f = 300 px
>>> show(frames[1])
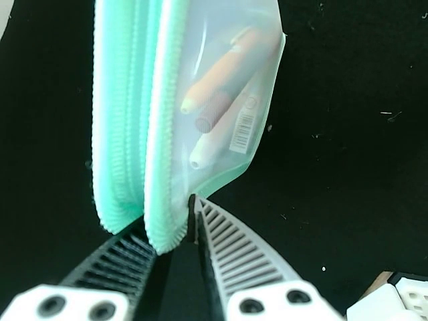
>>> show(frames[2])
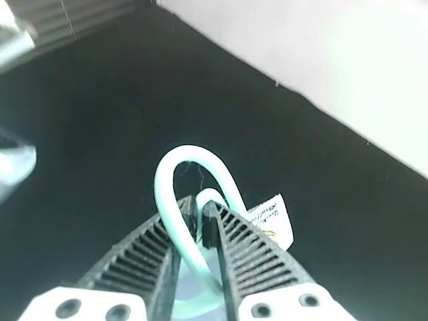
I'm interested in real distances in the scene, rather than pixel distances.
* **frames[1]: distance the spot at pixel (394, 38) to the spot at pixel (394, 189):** 4.6 in.
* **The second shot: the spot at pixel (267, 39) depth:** 19.3 in.
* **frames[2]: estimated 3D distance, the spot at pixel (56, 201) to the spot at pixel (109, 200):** 2.7 in.
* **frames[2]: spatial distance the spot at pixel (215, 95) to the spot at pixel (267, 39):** 4.9 in.
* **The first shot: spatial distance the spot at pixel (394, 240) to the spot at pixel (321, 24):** 7.2 in.
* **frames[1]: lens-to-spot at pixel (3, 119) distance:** 14.0 in.
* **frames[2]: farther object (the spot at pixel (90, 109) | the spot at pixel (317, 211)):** The spot at pixel (90, 109).
